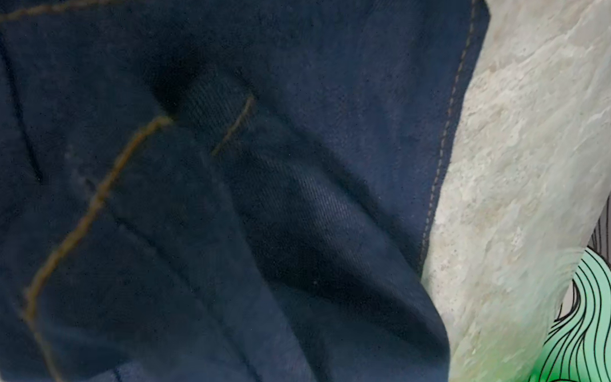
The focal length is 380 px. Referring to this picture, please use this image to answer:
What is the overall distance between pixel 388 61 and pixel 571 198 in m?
0.291

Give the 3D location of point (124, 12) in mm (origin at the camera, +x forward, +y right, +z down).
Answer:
(81, -37, -34)

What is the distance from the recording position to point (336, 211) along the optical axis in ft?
0.438

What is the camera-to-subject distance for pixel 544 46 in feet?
0.640

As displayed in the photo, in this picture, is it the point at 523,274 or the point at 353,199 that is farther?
the point at 523,274

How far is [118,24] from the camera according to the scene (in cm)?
8.1

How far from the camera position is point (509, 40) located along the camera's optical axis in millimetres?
173

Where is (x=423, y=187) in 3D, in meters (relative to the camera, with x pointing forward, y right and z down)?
(0.174, 0.054, -0.001)

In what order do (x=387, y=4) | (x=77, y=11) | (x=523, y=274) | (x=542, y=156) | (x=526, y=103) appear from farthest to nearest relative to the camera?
1. (x=523, y=274)
2. (x=542, y=156)
3. (x=526, y=103)
4. (x=387, y=4)
5. (x=77, y=11)

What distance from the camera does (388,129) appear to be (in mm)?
145

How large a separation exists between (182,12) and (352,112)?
63 millimetres

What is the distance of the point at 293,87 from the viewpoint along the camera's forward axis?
11.2 cm

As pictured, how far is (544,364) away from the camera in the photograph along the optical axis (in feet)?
1.974

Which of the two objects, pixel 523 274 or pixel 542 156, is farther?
pixel 523 274

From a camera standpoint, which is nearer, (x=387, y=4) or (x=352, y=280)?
(x=387, y=4)

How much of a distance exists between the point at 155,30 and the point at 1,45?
28 millimetres

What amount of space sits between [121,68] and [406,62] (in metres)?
0.092

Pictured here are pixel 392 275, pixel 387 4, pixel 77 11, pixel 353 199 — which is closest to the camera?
pixel 77 11

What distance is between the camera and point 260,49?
0.332 ft

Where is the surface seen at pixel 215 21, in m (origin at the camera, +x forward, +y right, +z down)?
(0.092, -0.021, -0.037)

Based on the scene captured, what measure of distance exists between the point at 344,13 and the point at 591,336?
605 mm

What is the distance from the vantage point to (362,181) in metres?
0.148

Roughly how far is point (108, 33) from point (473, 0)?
0.121 meters
